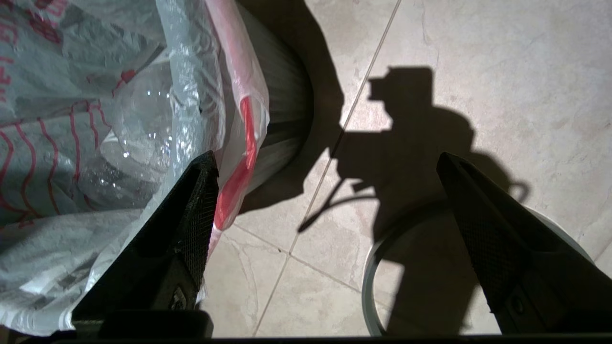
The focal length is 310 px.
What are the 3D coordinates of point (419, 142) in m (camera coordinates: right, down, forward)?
(0.132, -0.035, 0.354)

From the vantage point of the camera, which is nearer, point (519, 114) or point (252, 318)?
point (519, 114)

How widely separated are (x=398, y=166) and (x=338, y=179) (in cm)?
7.5

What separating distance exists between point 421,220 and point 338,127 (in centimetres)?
14.9

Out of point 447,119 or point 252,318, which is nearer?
point 447,119

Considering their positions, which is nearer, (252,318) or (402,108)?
(402,108)

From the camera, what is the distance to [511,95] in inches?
12.54

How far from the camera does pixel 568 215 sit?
1.063 feet

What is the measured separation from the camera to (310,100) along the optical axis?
0.376 m

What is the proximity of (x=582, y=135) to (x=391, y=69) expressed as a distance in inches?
8.02

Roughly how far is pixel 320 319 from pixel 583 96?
15.90 inches

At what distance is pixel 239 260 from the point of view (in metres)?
0.455

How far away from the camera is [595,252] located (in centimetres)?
32.3

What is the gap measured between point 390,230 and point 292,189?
0.136 m

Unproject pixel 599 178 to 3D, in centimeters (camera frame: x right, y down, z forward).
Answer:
(30.2, 0.5, 31.0)

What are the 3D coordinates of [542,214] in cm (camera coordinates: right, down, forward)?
(26.0, 4.5, 33.0)

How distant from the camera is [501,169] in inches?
13.15

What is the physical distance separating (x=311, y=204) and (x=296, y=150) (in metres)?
0.074

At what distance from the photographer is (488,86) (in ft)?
1.059

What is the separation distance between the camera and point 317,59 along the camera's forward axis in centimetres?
37.0

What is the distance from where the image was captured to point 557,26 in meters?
0.296
